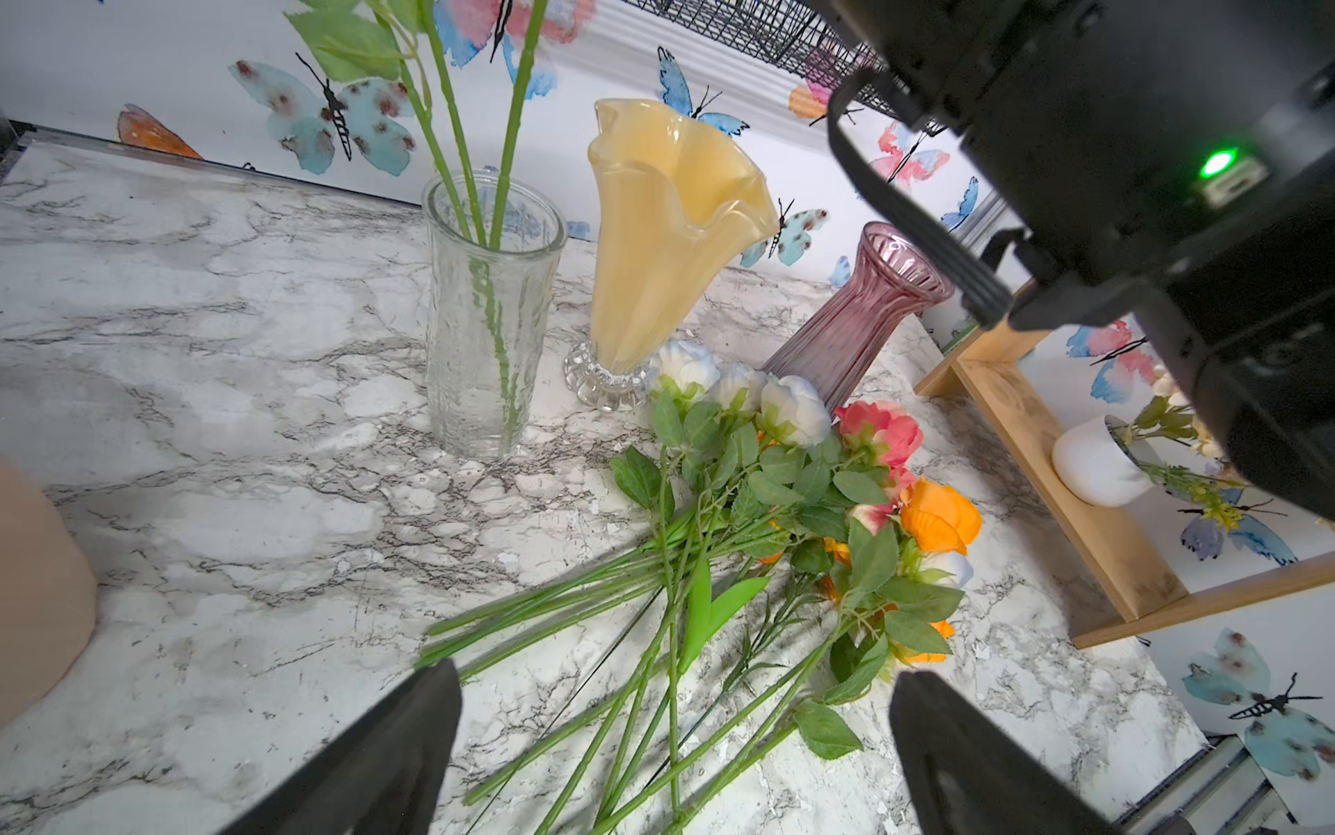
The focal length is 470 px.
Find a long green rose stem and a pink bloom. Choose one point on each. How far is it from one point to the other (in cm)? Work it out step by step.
Long green rose stem: at (503, 181), depth ≈ 27.1 cm
Pink bloom: at (878, 427), depth ≈ 47.1 cm
Offset across the image ≈ 33.3 cm
Depth offset = 47.1 - 27.1 = 20.0 cm
Distance = √(offset across the image² + depth offset²) = √(33.3² + 20.0²) = 38.8 cm
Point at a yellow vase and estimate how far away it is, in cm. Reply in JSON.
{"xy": [674, 213], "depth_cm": 29.5}
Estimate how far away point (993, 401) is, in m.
0.635
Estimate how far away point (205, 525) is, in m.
0.299
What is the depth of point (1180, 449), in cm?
53.3
